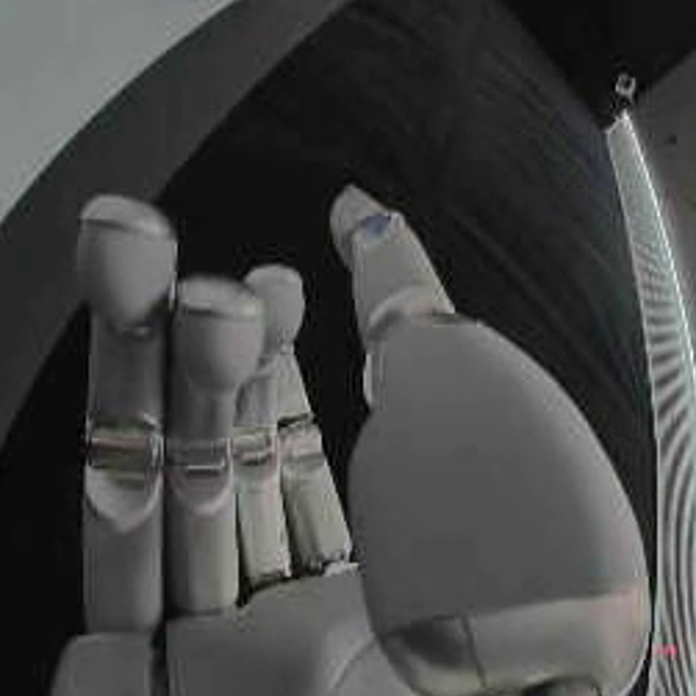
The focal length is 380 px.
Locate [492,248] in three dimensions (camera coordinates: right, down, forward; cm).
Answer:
(43.7, -24.4, 106.4)

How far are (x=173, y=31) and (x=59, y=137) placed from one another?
0.298ft

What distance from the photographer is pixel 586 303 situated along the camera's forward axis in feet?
3.988

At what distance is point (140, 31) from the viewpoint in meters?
0.155

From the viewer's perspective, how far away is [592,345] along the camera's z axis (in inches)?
45.22

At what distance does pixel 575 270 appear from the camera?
1.259 meters

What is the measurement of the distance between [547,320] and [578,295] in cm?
27.3

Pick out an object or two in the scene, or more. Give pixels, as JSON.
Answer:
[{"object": "black table", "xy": [422, 103]}]

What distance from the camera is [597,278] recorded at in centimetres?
132.6

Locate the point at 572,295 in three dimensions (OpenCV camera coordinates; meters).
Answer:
(0.807, -0.154, 1.189)

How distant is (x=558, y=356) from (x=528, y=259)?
0.910ft

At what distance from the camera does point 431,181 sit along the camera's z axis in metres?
1.047

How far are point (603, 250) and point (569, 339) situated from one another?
65.7 centimetres

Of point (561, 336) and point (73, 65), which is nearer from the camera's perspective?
point (73, 65)

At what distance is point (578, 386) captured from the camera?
1.035 metres

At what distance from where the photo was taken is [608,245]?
1.503 metres
